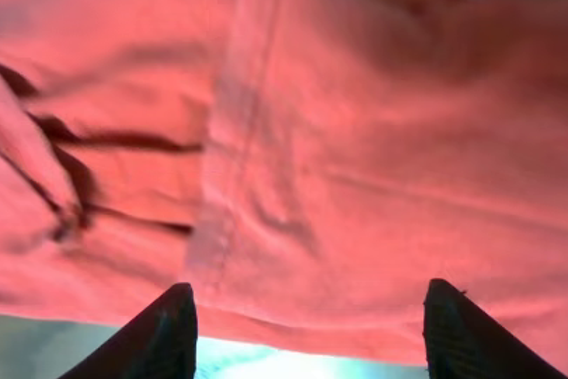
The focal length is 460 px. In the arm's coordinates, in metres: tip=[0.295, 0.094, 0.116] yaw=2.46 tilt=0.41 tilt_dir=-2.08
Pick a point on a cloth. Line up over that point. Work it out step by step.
Cloth: at (285, 131)
Going straight down, the gripper lands at: (327, 221)
Error right in the image ~ -0.019 m
Error up in the image ~ 0.041 m
Image right, in the arm's axes = (cos(yaw), sin(yaw)) = (cos(2.46), sin(2.46)) = (-0.777, 0.630)
Image up, in the arm's axes = (-sin(yaw), cos(yaw)) = (-0.630, -0.777)
Move = error right * image right + error up * image up = -0.019 * (-0.777, 0.630) + 0.041 * (-0.630, -0.777) = (-0.011, -0.044) m
Goal = tip + move = (0.295, 0.094) + (-0.011, -0.044) = (0.284, 0.050) m
Distance to move = sqrt((-0.011)**2 + (-0.044)**2) = 0.045 m
Already lined up (within 0.02 m)? 0.045 >= 0.02, so no
